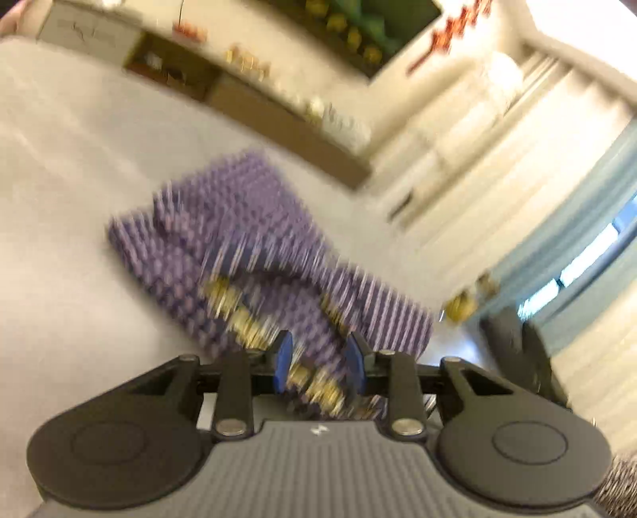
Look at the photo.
What depth does the camera see pixel x=353, y=51 at? Roughly is fine.
roughly 137 centimeters

What depth does the camera see pixel x=248, y=78 at? Roughly is fine.
roughly 126 centimeters

What depth does the camera see pixel x=501, y=118 at? Roughly is fine.
roughly 161 centimeters

What depth does the camera see pixel x=468, y=174 at? Roughly is fine.
roughly 176 centimeters

What depth does the camera see pixel x=440, y=124 at? Roughly is fine.
roughly 164 centimeters

